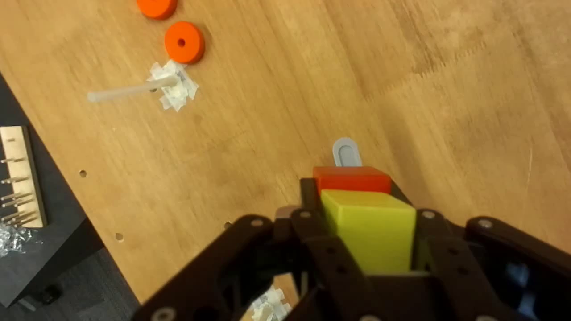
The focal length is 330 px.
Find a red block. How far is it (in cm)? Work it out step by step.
Pixel: (352, 179)
Endpoints: (315, 181), (391, 179)
Apparent span = √((391 - 315)² + (181 - 179)²) = 76 px
Real span ≈ 3.6 cm
Depth = focal length · real span / apparent span = 330 · 3.6 / 76 = 15.6 cm
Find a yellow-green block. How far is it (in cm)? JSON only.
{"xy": [379, 232], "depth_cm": 11.7}
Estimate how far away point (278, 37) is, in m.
0.290
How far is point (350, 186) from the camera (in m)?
0.151
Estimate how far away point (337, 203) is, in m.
0.121
